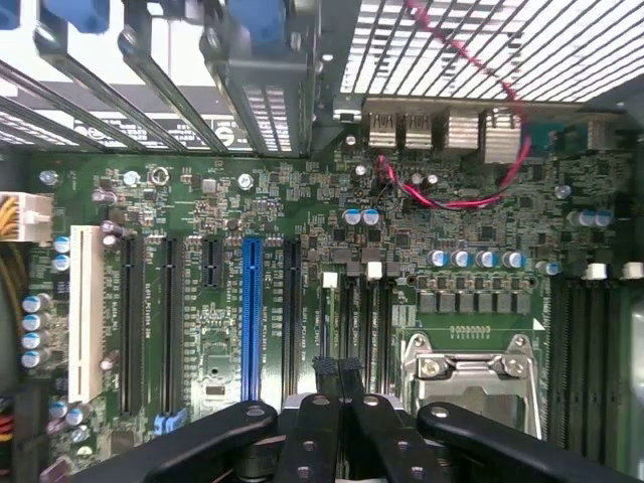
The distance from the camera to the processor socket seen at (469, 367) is 207 millimetres.
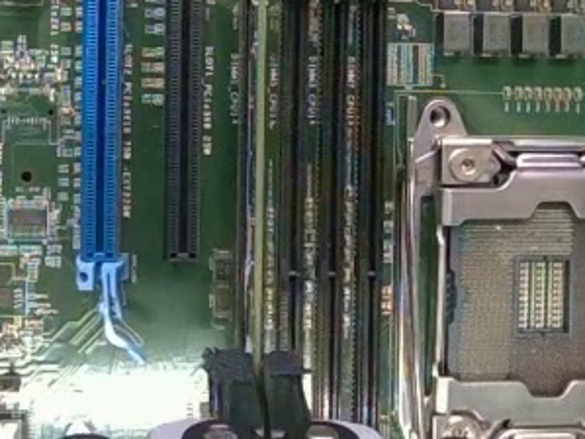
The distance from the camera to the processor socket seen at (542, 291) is 213 millimetres.
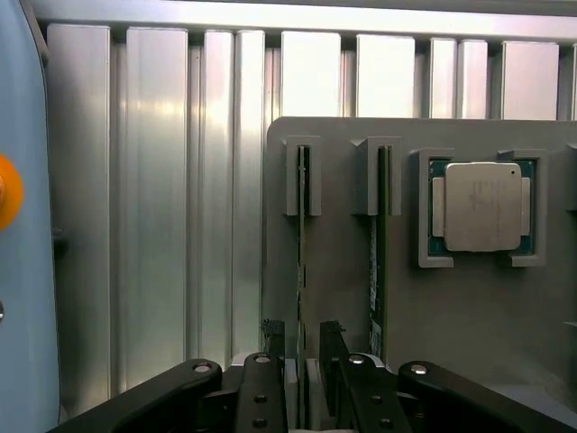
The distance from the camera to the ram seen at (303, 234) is 160 millimetres.
